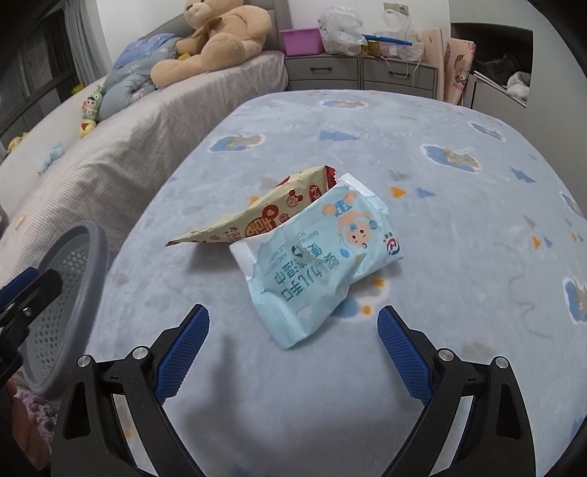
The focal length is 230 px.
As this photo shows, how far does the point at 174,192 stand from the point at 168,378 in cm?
22.6

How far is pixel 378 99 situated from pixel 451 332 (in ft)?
1.399

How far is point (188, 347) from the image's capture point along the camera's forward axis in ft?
0.280

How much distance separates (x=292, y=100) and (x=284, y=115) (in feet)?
0.290

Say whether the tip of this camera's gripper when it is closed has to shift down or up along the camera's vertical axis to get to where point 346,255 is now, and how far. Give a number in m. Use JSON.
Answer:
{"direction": "up", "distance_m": 0.031}

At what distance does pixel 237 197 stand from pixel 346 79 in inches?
52.12

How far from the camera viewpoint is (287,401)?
0.102 meters

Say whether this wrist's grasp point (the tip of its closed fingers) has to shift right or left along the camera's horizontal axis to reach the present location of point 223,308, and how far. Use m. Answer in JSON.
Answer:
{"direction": "left", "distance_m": 0.048}

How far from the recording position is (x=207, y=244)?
179mm

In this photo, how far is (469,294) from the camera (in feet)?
0.394

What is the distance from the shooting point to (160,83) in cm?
79.4

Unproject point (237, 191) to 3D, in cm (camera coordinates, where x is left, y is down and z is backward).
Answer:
(5.6, -5.4, -21.5)

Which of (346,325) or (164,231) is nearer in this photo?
(346,325)

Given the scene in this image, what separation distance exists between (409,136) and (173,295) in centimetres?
32.8

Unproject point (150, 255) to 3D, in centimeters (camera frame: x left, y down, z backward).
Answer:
(13.4, 0.9, -18.0)

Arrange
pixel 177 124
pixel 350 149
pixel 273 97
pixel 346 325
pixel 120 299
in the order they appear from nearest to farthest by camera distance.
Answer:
pixel 346 325 < pixel 120 299 < pixel 350 149 < pixel 273 97 < pixel 177 124

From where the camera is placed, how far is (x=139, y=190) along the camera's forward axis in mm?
437

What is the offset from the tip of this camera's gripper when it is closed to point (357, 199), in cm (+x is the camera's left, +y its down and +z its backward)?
(-3.9, -6.6, -0.9)

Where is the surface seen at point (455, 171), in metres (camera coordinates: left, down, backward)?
(-0.184, -0.085, -0.199)

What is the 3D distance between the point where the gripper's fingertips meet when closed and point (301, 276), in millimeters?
24

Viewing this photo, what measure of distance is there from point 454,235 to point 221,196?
0.713ft

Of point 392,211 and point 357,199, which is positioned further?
point 392,211

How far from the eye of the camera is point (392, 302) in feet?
0.424

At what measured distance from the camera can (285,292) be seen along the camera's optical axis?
12.3 cm

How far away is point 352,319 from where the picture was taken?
0.127 meters

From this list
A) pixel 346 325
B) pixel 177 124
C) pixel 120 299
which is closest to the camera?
pixel 346 325

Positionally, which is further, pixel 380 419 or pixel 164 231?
pixel 164 231
